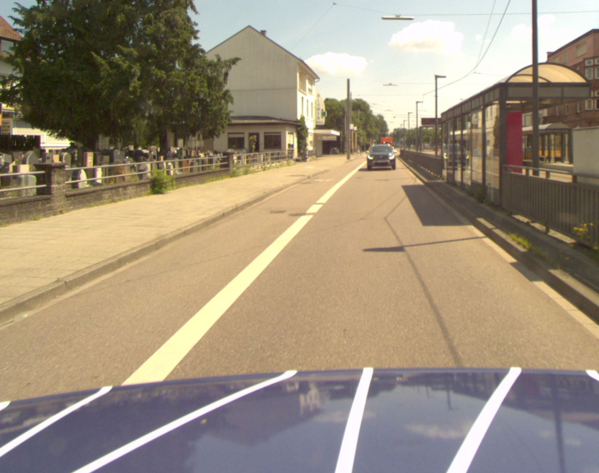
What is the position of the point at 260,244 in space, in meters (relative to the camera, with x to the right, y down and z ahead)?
(-0.59, 0.10, 7.88)

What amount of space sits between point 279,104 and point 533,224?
39.6 meters

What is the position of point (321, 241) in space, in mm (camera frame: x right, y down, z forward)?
(460, 48, 7999)

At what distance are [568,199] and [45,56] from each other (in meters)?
28.1

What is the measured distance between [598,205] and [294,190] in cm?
1268

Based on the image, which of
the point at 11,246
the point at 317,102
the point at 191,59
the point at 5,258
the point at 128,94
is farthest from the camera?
the point at 317,102

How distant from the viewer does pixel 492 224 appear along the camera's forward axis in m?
7.48

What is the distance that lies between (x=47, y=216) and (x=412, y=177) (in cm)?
1393

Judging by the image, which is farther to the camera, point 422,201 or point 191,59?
point 191,59

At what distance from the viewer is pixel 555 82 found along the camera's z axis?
8.46 meters

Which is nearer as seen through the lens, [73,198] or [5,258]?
[5,258]

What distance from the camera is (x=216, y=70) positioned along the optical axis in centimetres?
2321

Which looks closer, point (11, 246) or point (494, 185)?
point (11, 246)

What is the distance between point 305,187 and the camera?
1769 centimetres

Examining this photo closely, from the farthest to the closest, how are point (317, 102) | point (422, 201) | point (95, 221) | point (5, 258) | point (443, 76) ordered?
point (317, 102)
point (443, 76)
point (422, 201)
point (95, 221)
point (5, 258)

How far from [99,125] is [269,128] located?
58.4ft

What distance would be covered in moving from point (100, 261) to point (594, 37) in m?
53.0

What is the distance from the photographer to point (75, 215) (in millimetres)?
10409

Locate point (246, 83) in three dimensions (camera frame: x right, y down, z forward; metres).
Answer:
(-5.33, -15.91, 44.60)

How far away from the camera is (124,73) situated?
2315 centimetres

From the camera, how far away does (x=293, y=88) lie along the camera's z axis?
42595 millimetres

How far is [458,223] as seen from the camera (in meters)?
8.31

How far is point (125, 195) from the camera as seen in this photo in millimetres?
12124
